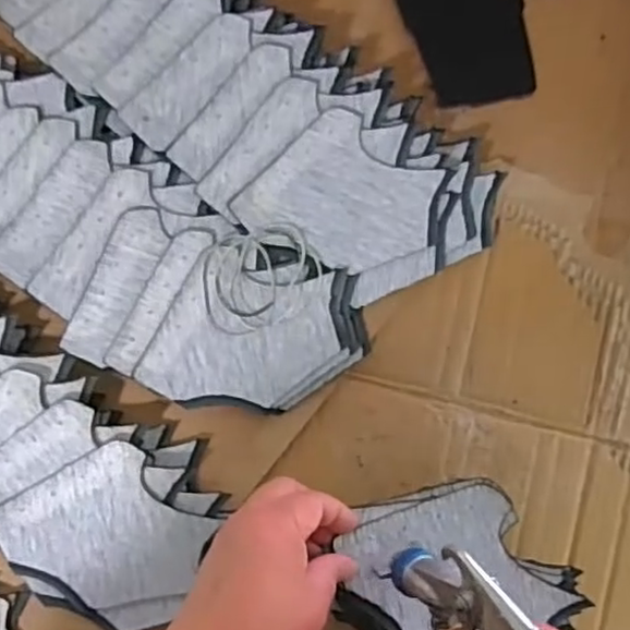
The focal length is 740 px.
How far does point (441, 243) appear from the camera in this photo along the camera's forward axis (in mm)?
529

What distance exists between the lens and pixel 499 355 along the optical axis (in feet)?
1.739

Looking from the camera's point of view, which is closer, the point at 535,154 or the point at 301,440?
the point at 301,440

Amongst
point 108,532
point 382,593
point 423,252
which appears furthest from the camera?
point 423,252

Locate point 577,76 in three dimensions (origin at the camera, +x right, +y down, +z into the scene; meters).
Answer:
(0.200, -0.177, 0.593)

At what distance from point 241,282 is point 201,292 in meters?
0.027

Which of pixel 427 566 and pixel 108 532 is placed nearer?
pixel 427 566

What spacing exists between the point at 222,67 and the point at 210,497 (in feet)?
0.929

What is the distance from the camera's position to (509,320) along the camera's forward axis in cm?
53.7

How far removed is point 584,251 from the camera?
55.9cm

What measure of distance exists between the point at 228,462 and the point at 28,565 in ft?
0.461

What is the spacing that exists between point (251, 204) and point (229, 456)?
0.167 m

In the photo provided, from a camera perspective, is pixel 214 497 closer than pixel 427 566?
No

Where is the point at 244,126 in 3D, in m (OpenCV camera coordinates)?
(-0.045, -0.120, 0.515)

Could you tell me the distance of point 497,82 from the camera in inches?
23.51

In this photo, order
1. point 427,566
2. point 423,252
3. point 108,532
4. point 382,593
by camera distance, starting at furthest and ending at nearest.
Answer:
1. point 423,252
2. point 108,532
3. point 382,593
4. point 427,566

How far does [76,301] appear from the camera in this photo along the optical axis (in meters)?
0.492

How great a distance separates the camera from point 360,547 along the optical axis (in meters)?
0.420

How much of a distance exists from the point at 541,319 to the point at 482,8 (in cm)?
24.7

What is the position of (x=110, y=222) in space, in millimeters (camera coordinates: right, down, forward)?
(-132, -57, 501)

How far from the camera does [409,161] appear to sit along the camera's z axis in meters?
0.526

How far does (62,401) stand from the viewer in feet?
1.563

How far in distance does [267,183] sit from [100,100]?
12.0 cm
